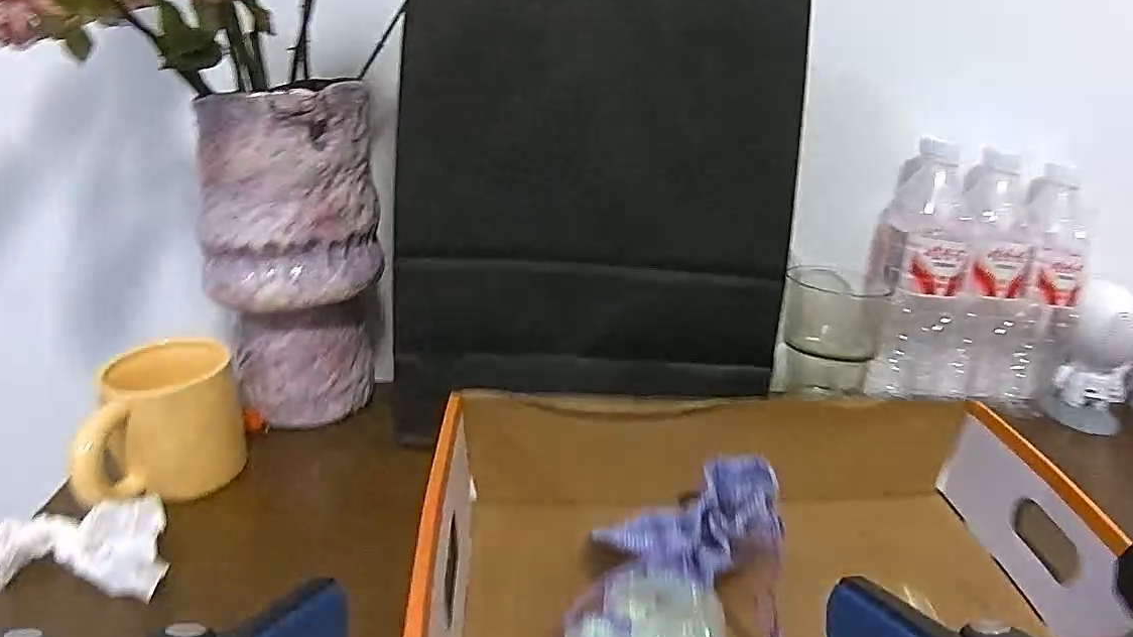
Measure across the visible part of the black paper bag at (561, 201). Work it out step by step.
Real size ≈ 25.5 cm
Edge pixels: (393, 193), (793, 213)
Apparent size = √((793 - 393)² + (213 - 193)²) = 400 px
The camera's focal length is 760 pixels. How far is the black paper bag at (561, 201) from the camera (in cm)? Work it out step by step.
Depth = focal length × real size / apparent size = 760 × 25.5 / 400 = 48.5 cm
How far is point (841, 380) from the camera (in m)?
0.575
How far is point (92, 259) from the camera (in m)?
0.576
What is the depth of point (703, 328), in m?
0.496
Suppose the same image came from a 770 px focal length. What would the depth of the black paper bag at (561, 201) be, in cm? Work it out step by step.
Depth = focal length × real size / apparent size = 770 × 25.5 / 400 = 49.1 cm
